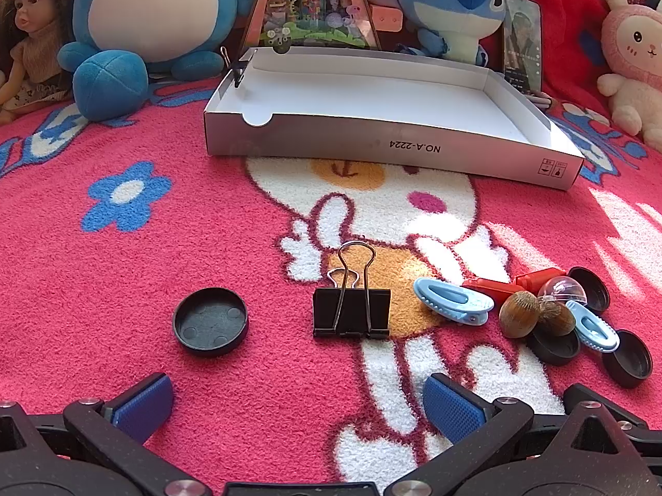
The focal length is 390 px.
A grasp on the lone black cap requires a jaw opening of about 3.4 cm.
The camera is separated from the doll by 33.2 cm.
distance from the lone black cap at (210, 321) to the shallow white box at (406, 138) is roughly 18.3 cm
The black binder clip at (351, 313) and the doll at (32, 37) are 52.8 cm apart.
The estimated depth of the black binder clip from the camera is 16.6 cm.
